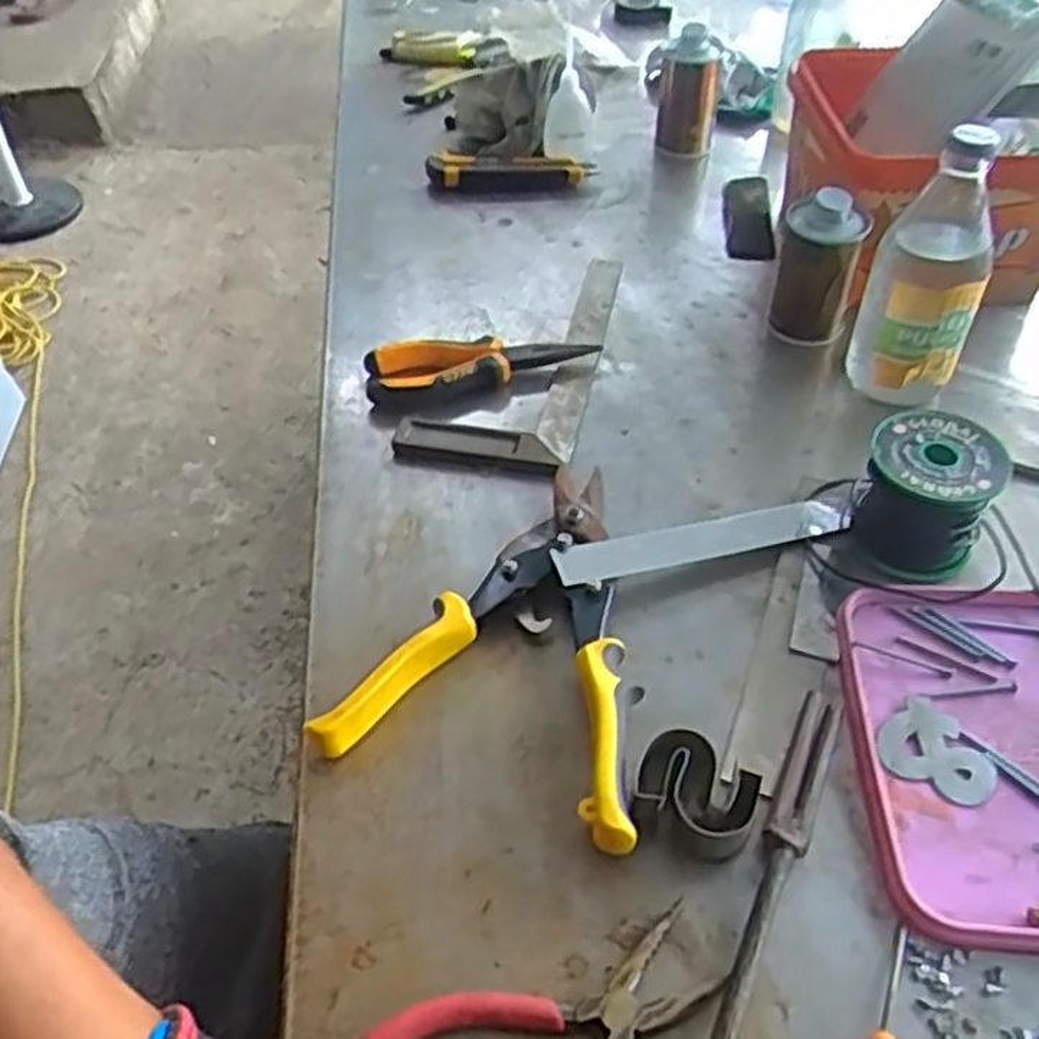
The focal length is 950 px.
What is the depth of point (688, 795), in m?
0.41
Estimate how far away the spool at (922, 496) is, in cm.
52.9
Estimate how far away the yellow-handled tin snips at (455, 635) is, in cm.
50.4
